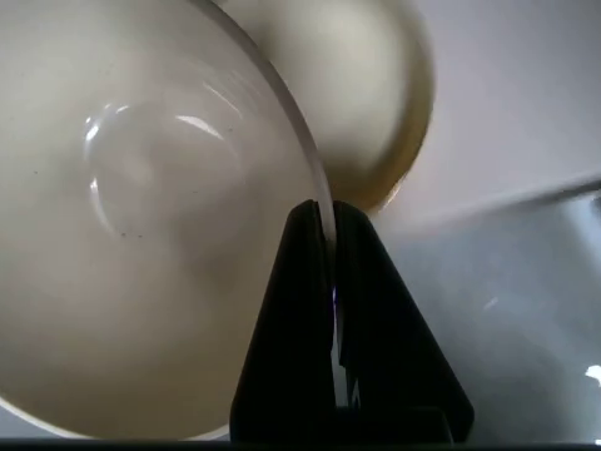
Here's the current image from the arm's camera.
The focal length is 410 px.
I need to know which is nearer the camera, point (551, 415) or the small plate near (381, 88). the small plate near (381, 88)
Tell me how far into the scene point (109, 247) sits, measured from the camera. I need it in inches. 7.4 in
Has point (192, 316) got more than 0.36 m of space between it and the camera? no
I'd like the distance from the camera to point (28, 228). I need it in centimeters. 17.7 cm
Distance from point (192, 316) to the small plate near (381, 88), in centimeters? 15.4 cm
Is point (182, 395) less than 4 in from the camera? no
